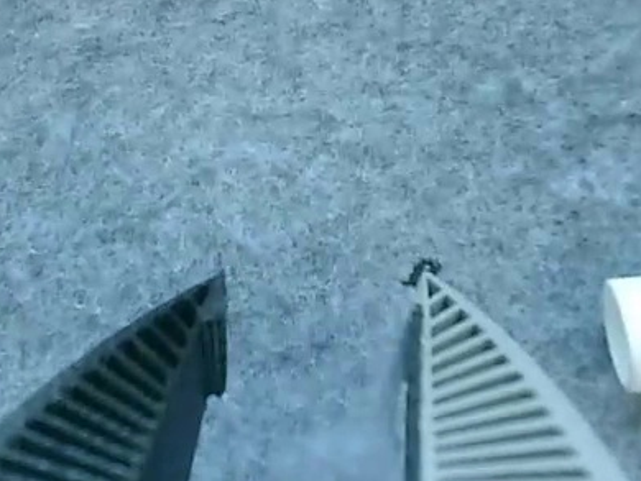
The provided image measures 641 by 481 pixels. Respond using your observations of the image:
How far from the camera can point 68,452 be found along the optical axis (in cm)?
9.0

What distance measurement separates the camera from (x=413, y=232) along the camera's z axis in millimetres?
159

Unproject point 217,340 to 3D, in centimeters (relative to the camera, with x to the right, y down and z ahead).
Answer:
(-1.8, 1.7, 12.7)

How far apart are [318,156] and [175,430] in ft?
0.259

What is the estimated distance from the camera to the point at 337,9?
6.97 inches

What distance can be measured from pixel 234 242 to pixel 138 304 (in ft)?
0.086

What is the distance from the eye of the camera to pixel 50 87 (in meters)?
0.190

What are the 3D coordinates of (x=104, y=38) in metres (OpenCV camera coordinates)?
(-0.058, -0.054, 0.191)

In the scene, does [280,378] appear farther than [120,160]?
No

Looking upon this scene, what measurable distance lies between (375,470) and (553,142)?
0.075 metres

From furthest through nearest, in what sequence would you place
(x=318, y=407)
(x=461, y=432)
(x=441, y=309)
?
(x=318, y=407) > (x=441, y=309) > (x=461, y=432)

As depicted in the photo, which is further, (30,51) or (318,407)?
(30,51)

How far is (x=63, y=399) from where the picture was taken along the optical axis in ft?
0.322

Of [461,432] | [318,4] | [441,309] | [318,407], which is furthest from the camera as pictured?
[318,4]

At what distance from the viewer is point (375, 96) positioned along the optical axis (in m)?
0.169

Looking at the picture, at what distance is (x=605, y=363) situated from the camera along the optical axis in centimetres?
14.5

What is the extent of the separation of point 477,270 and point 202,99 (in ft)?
0.251

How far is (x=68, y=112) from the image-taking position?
0.187 m

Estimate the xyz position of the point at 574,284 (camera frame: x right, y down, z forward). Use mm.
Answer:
(48, 8, 150)

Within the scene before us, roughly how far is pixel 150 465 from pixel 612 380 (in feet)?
0.293

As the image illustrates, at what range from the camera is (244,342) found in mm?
160

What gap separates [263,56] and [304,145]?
0.088ft

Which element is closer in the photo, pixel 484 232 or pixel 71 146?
pixel 484 232
